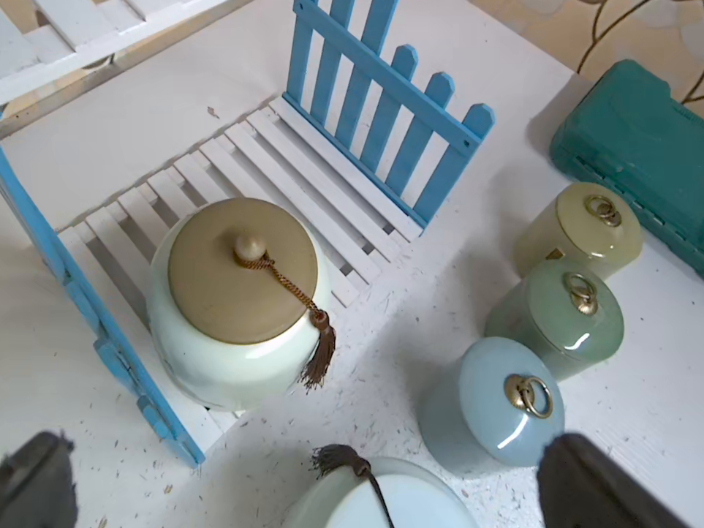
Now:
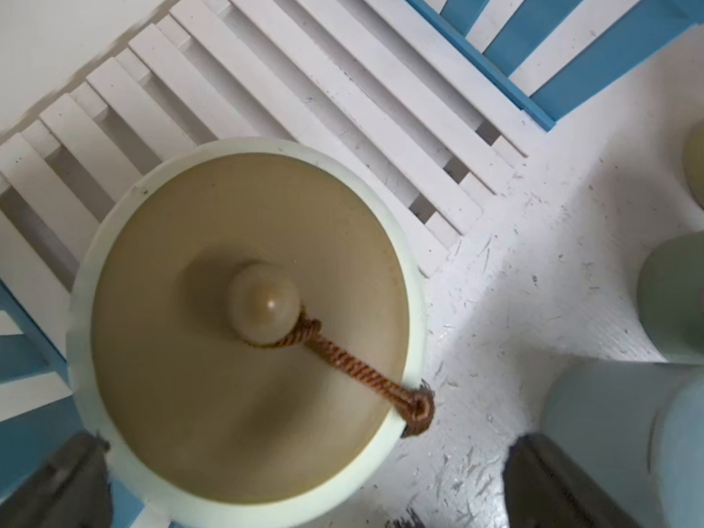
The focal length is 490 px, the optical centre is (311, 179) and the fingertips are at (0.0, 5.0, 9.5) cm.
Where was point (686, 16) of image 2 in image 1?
[464, 156]
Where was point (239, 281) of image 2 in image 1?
[240, 234]
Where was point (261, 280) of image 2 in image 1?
[250, 234]
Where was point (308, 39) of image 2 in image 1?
[280, 168]
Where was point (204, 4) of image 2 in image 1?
[219, 146]
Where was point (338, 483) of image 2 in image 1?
[280, 341]
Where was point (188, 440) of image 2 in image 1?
[210, 309]
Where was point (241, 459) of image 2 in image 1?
[234, 317]
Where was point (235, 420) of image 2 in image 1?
[232, 299]
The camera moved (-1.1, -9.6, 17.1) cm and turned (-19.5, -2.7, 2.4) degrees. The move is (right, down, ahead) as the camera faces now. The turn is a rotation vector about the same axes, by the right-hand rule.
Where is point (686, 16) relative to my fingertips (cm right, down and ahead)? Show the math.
Match in image 1: (464, 156)
Lens distortion: small
Corrected for the turn = (464, 156) rotated by (19.5, 2.7, -2.4) degrees = (499, -31)
Parallax in x = 499 - 686 = -187 px
Pixels from centre = 499 - 311 = 188 px
Depth = (focal length × move right - pixels from centre × move ahead) / parallax = (490 × (-1.1) - 188 × 17.1) / (-187) = (-539 - 3214.8) / (-187) = -3753.8 / (-187) = 20.1 cm
Right of the camera ≈ 15.4 cm
Down from the camera ≈ -6.3 cm
From the fingertips = (right, down, depth) - fingertips = (15.4, -6.3, 20.1) - (0.0, 5.0, 9.5) = (15.4, -11.3, 10.6) cm
Would closing now pinch that exact spot? no
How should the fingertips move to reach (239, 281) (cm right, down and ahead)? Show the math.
Match in image 1: (240, 234)
Lens distortion: small
Corrected for the turn = (240, 234) rotated by (19.5, 2.7, -2.4) degrees = (261, 68)
Parallax in y = 68 - 281 = -213 px
Pixels from centre = 68 - 179 = -111 px
Depth = (focal length × move down - pixels from centre × move ahead) / parallax = (490 × (-9.6) - (-111) × 17.1) / (-213) = (-4704 - (-1898.1)) / (-213) = -2805.9 / (-213) = 13.2 cm
Right of the camera ≈ -1.9 cm
Down from the camera ≈ 2.5 cm
From the fingertips = (right, down, depth) - fingertips = (-1.9, 2.5, 13.2) - (0.0, 5.0, 9.5) = (-1.9, -2.5, 3.7) cm
Would closing now pinch that exact spot? no
